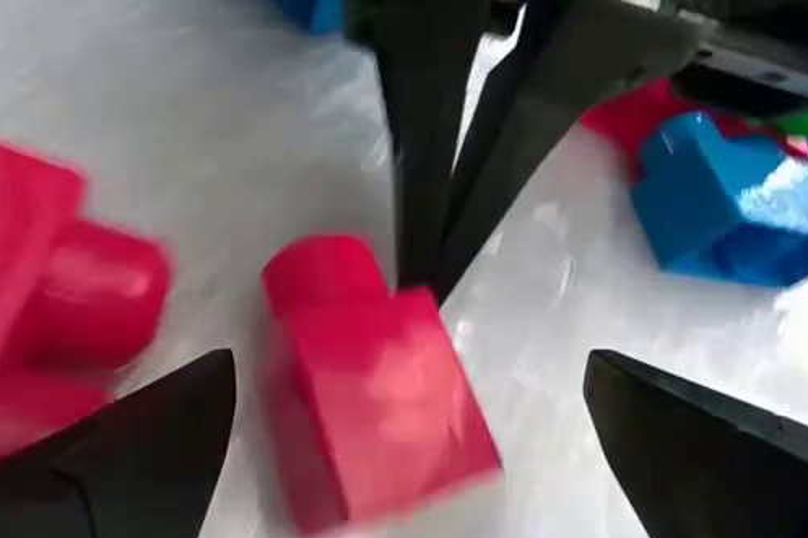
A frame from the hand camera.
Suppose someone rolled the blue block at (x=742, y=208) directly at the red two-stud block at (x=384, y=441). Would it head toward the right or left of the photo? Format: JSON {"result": "left"}
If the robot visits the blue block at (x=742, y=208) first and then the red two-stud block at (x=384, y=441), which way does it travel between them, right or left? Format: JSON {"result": "left"}
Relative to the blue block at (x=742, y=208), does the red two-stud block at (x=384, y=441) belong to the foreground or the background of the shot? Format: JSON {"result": "the foreground"}
